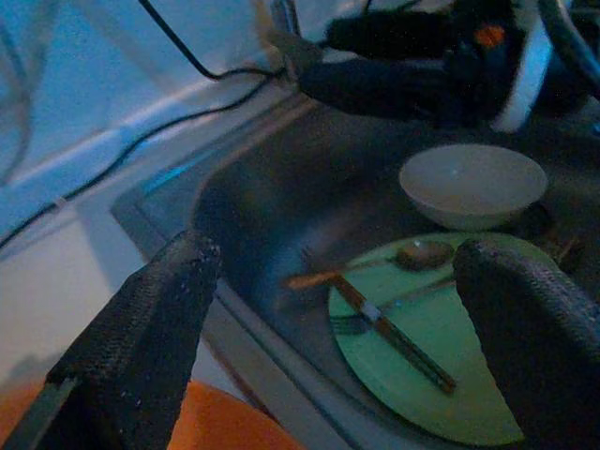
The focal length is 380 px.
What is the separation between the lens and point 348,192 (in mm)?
483

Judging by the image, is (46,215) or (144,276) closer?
(144,276)

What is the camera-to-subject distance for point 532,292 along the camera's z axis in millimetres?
73

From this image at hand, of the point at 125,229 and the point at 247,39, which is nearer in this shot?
the point at 125,229

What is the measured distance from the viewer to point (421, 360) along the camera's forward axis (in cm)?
32.9

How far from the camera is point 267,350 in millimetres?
213

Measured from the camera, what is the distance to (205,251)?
92mm

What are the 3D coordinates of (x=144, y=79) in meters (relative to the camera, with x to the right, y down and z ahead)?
(-0.171, -0.161, 0.408)

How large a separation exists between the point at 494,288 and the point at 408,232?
0.368 m

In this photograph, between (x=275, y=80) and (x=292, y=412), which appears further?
(x=275, y=80)

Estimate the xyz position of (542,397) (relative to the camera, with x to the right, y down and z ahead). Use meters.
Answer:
(0.044, 0.031, 0.070)

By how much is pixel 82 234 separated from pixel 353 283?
0.873ft

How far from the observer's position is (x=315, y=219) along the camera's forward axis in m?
0.465

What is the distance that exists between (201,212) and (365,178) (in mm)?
230

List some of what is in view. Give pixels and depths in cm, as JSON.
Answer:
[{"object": "white bowl", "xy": [474, 183], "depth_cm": 44.4}]

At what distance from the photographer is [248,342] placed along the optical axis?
0.720 ft

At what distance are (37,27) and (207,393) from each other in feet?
1.121

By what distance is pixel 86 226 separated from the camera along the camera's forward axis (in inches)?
13.19
